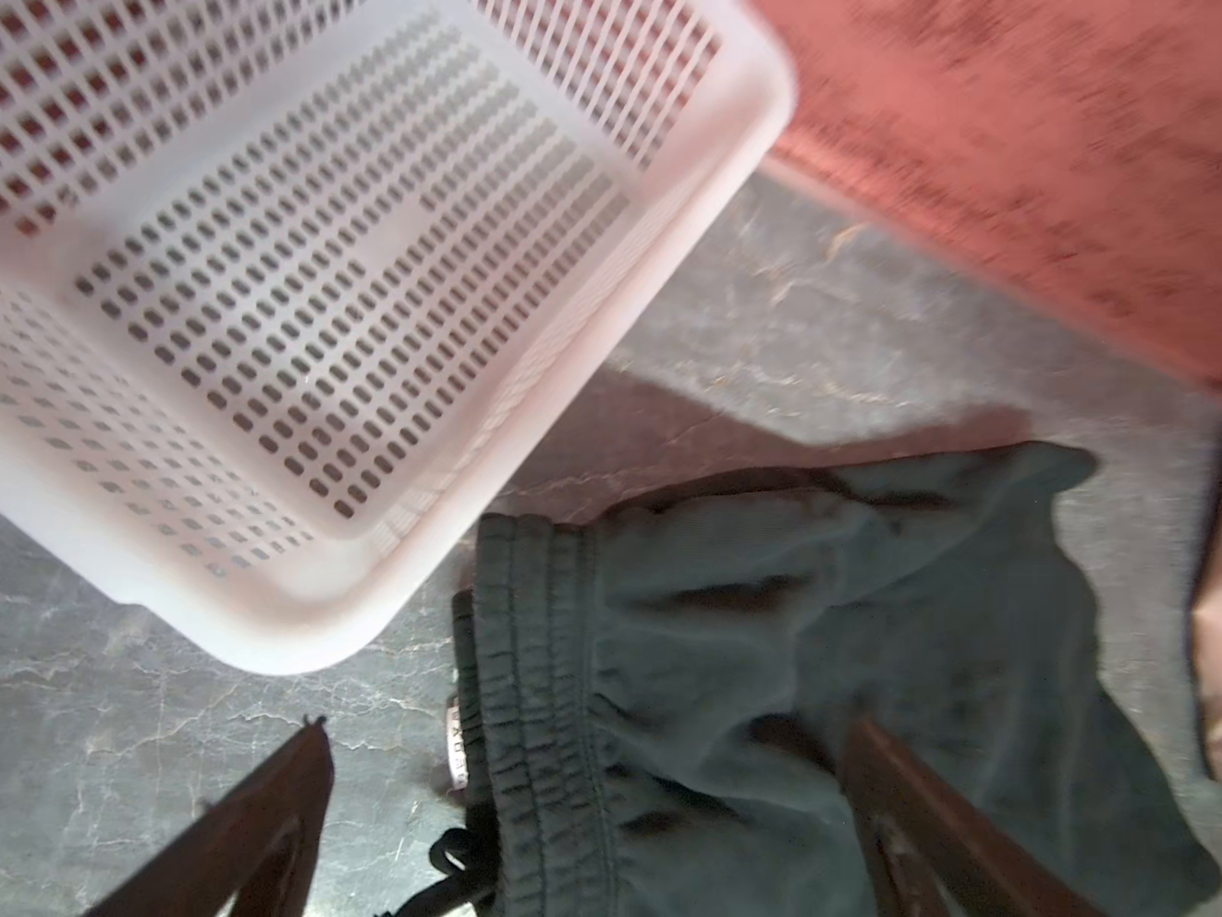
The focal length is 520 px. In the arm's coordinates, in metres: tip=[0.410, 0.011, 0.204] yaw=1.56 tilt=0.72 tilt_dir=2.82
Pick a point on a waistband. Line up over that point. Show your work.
Waistband: at (534, 675)
Where the gripper would land: (502, 653)
Gap right in the picture: about 0.013 m
Gap up in the picture: about -0.008 m
Picture right, in the arm's axes = (cos(yaw), sin(yaw)) = (cos(1.56), sin(1.56)) = (0.011, 1.000)
Picture up, in the arm's axes = (-sin(yaw), cos(yaw)) = (-1.000, 0.011)
Move = gap right * picture right + gap up * picture up = 0.013 * (0.011, 1.000) + (-0.008) * (-1.000, 0.011) = (0.008, 0.013) m
Goal = tip + move = (0.410, 0.011) + (0.008, 0.013) = (0.418, 0.024) m
Length of the move = sqrt(0.008^2 + 0.013^2) = 0.015 m
Lined up before the move (within 0.02 m)? 0.015 < 0.02, so yes
